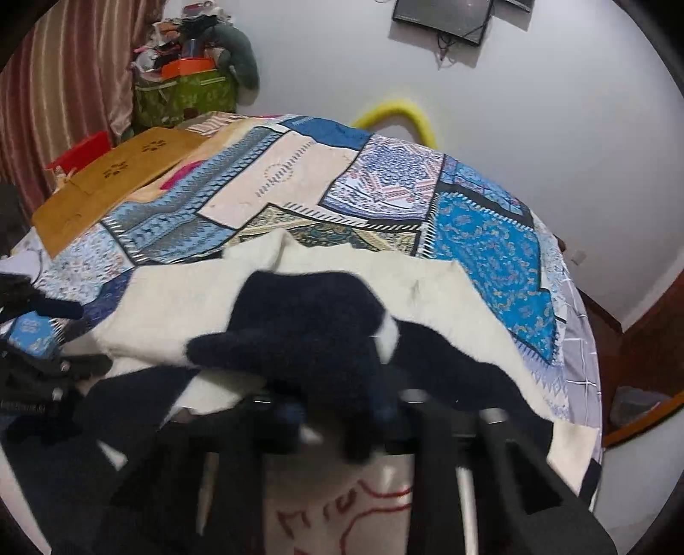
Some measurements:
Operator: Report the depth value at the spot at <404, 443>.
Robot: 6.4 centimetres
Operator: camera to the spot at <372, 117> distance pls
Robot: 111.3 centimetres
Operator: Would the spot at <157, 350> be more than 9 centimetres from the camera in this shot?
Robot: yes
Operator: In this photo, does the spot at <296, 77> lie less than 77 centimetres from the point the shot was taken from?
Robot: no
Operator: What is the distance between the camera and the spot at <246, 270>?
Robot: 17.7 centimetres
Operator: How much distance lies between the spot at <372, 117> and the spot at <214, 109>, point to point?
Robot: 87.7 centimetres
